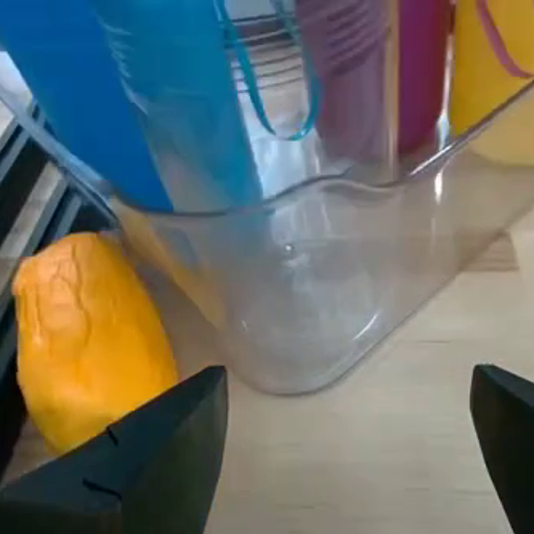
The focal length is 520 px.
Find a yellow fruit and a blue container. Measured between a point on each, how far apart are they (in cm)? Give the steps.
Yellow fruit: pixel (97, 366), depth ≈ 16.5 cm
Blue container: pixel (47, 31), depth ≈ 15.0 cm
Difference in the image plane ≈ 10.0 cm
Depth difference = 16.5 − 15.0 = 1.5 cm
Distance = √(difference in the image plane² + depth difference²) = √(10.0² + 1.5²) = 10.1 cm
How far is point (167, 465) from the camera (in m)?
0.071
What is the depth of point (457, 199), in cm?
18.2
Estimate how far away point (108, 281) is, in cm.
18.8
